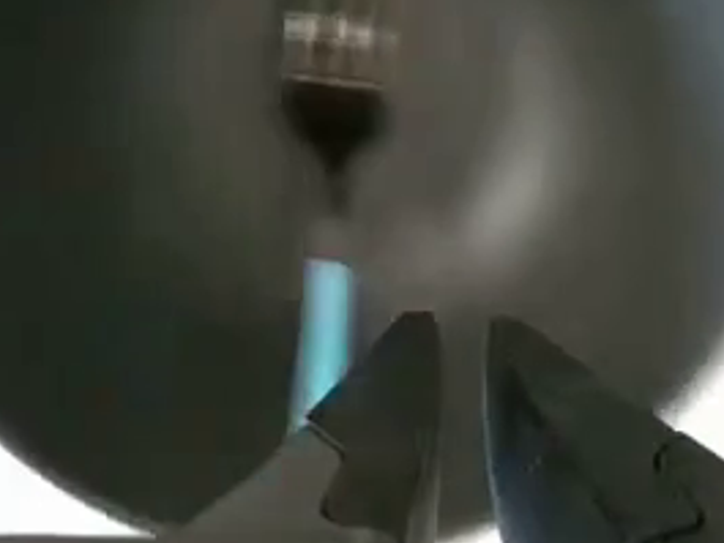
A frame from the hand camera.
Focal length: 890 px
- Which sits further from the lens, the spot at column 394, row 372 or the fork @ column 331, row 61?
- the fork @ column 331, row 61
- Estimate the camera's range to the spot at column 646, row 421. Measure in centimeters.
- 7.7 centimeters
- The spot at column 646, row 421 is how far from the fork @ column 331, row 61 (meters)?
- 0.117 meters
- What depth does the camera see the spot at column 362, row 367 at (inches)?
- 3.5 inches
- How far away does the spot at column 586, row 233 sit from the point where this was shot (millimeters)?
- 180 millimeters
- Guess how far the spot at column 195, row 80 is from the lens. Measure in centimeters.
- 17.3 centimeters
